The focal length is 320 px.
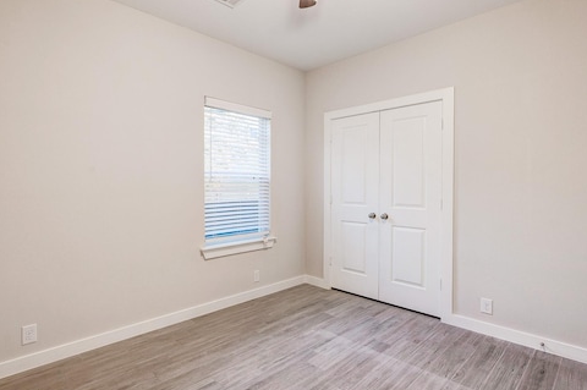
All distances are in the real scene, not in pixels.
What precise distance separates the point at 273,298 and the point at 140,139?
2.29 meters

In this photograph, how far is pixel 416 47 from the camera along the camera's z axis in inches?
134

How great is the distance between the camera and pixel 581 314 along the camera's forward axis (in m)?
2.64

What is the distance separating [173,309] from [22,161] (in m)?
1.78

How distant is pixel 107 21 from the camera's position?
8.38ft

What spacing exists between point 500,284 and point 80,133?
12.3 feet

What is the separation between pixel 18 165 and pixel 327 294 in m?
3.33

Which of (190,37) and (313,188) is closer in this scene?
(190,37)

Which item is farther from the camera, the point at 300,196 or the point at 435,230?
the point at 300,196

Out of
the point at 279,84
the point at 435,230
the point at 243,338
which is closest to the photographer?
the point at 243,338

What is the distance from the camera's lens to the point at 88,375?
7.14 feet

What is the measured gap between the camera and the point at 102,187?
256 centimetres

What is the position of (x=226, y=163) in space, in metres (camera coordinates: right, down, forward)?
(-0.75, -0.35, 3.51)

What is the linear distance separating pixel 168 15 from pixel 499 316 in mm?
3983

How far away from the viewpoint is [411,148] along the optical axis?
3476 millimetres

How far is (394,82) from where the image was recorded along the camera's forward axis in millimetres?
3579

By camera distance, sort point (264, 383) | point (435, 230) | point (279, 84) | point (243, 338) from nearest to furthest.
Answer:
point (264, 383) < point (243, 338) < point (435, 230) < point (279, 84)

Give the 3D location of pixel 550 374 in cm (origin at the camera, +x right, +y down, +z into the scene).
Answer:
(179, 126, 244)

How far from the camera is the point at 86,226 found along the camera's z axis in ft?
8.12

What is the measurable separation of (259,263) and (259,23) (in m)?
2.58

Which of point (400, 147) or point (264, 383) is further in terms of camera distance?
point (400, 147)

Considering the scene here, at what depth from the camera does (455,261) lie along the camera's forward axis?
10.6ft

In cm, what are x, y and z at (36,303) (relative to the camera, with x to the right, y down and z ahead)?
(-188, 79, 223)
